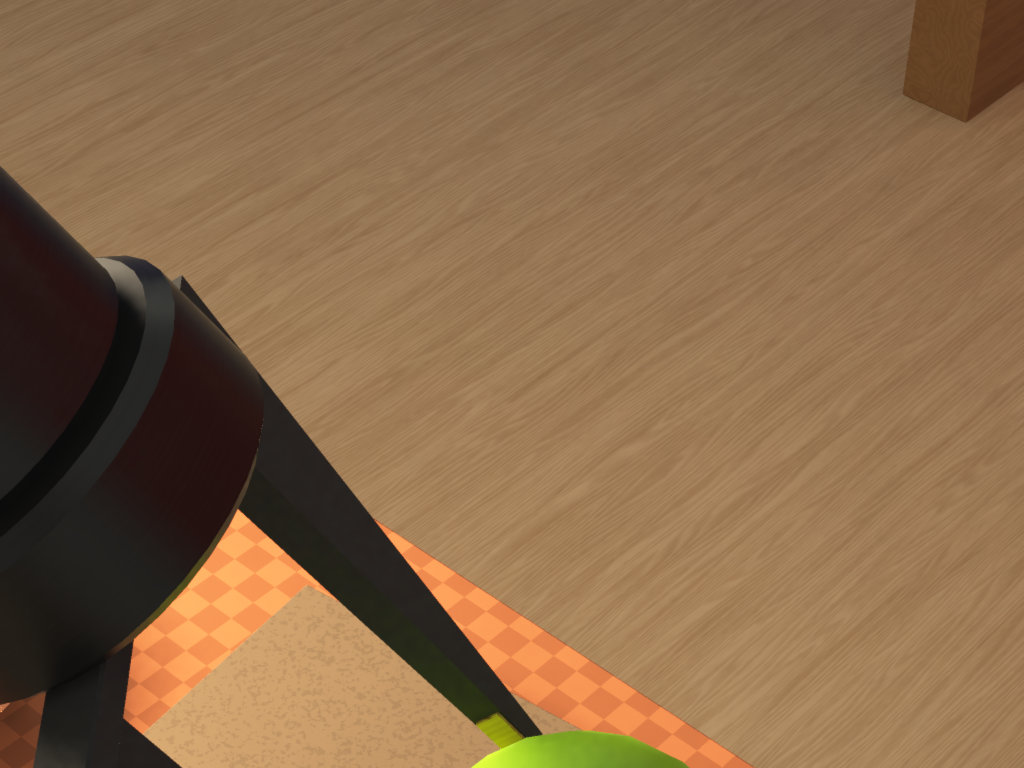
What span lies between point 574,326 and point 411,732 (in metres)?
1.724

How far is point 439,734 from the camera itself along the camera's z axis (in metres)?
0.886

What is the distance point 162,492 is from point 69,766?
0.132 ft

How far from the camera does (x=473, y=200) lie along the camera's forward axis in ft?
9.128

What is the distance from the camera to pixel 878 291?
2.652 meters

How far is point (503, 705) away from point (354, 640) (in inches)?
18.95

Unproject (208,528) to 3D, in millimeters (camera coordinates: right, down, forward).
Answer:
(-44, 21, 330)

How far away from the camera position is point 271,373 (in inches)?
99.34

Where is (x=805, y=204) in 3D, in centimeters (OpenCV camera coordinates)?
(35.7, -21.8, 278.5)

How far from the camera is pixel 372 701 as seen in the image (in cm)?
89.8

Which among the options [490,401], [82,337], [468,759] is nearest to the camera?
[82,337]

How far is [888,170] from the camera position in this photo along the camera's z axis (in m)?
2.843

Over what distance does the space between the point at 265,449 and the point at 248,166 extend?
2456 mm

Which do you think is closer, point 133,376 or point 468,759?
point 133,376

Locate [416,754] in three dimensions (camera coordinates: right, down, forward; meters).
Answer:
(-0.037, 0.142, 0.878)

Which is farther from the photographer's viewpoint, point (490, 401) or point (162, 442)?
point (490, 401)

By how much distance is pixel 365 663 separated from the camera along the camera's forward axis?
2.998 feet

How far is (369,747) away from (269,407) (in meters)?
0.482

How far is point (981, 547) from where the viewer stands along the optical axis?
7.625 feet

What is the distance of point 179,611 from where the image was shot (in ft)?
3.171

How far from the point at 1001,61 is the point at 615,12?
1.754 ft

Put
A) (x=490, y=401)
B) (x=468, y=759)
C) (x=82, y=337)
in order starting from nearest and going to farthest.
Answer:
(x=82, y=337) → (x=468, y=759) → (x=490, y=401)

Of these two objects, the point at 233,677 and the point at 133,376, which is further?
the point at 233,677
